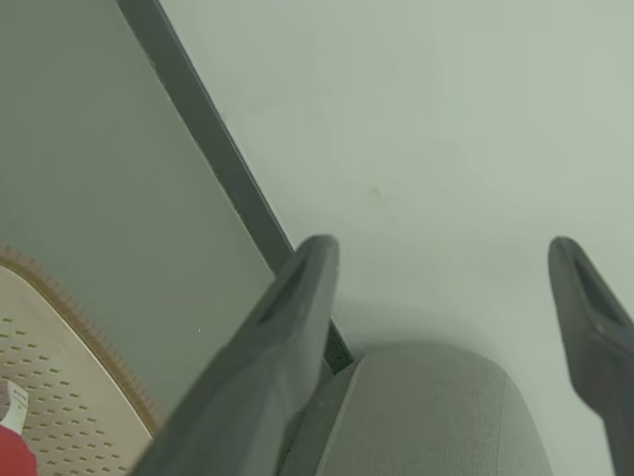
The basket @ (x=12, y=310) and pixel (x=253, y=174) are 0.394 meters apart.
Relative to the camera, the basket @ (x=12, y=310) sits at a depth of 0.417 meters.
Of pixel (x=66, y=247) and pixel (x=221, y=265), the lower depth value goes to pixel (x=66, y=247).
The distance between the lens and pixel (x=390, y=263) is 0.767 meters.
